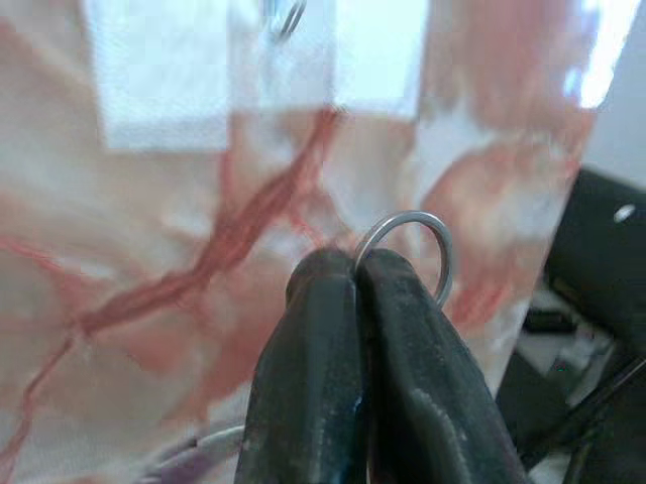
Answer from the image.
From the lens, the point at (137, 347) is about 0.144 m away.
The point at (400, 158) has a depth from the camera of 0.159 m.
From the viewpoint of this photo, the point at (268, 252) is 0.151 m away.
The scene depth at the point at (196, 210) is 0.132 m.
The z-distance from the camera to the point at (414, 278) is 0.080 m.
Comparing the point at (492, 84) and the point at (377, 59), the more distant object is the point at (492, 84).
The distance of the point at (377, 59) from the point at (268, 252) is about 0.077 m.
